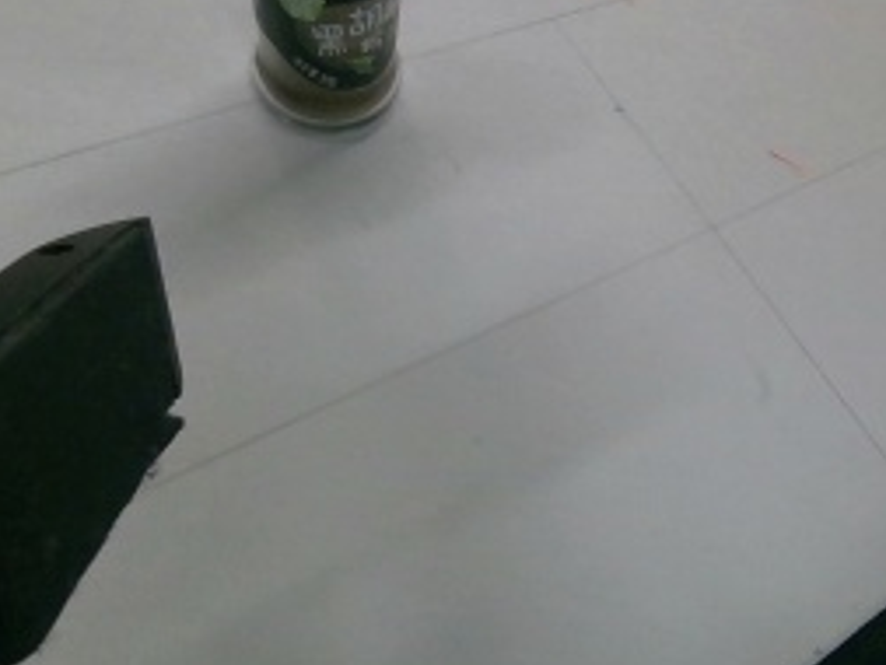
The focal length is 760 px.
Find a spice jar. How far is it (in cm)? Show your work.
Pixel: (323, 8)
Edge pixels: (257, 14), (400, 14)
Apparent span = 400 − 257 = 143 px
True span ≈ 3.5 cm
Depth = focal length × true span / apparent span = 760 × 3.5 / 143 = 18.6 cm
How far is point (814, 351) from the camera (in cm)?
21.6
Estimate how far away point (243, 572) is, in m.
0.161
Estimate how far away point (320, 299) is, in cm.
19.4
